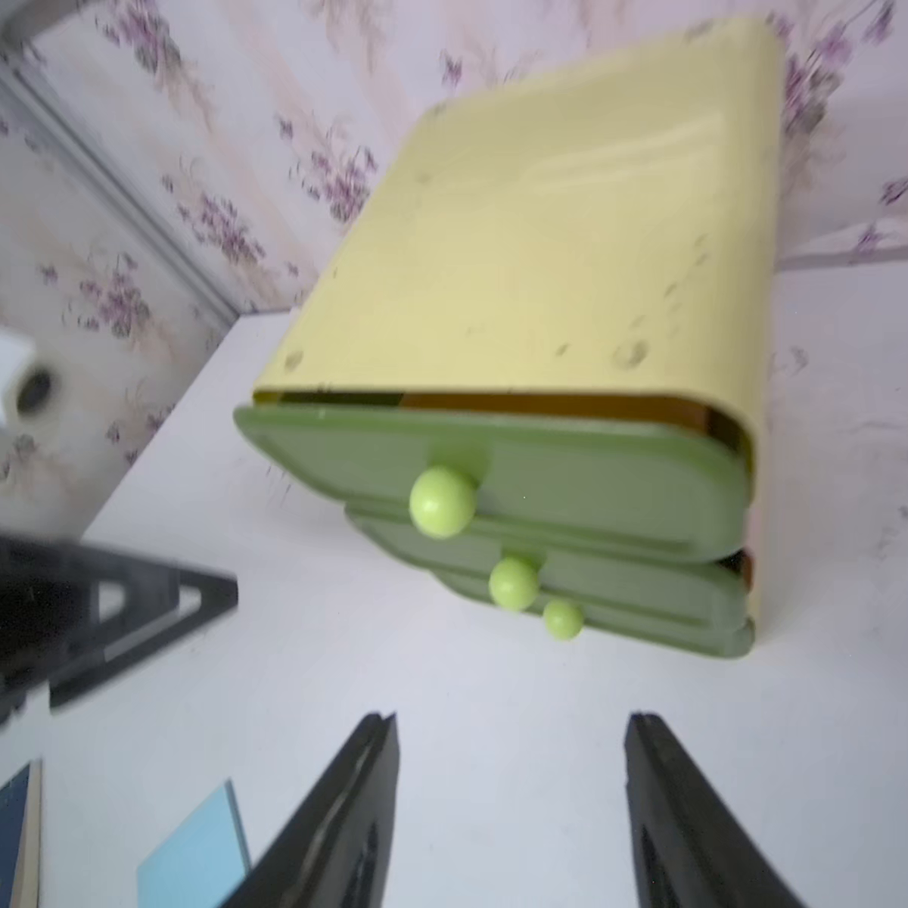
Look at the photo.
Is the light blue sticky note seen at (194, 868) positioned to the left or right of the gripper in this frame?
left
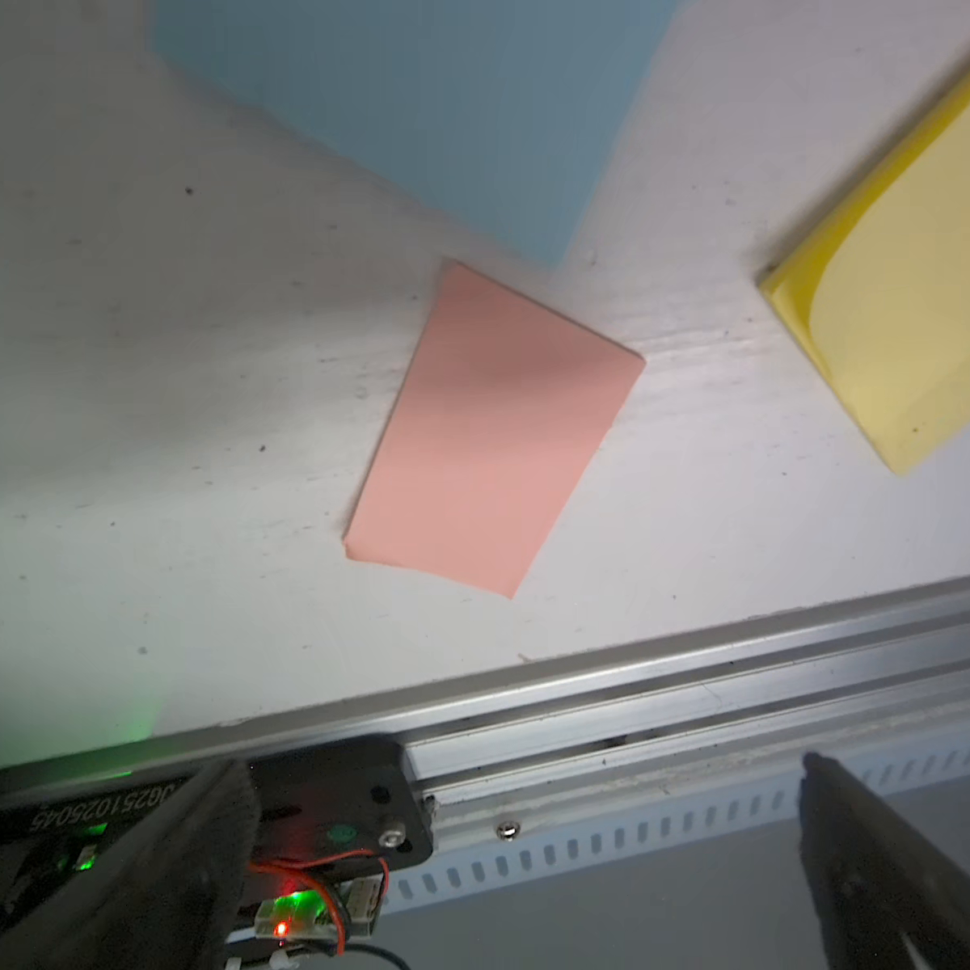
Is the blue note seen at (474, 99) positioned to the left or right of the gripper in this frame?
left
